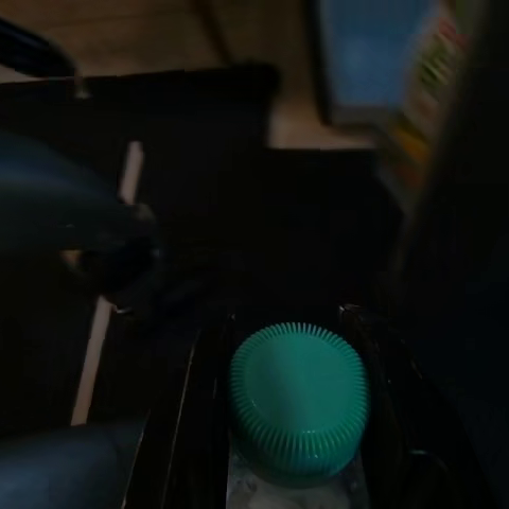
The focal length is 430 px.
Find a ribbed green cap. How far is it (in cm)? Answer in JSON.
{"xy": [298, 384], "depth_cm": 7.7}
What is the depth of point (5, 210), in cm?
29.7
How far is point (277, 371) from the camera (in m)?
0.08
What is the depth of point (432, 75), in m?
0.30
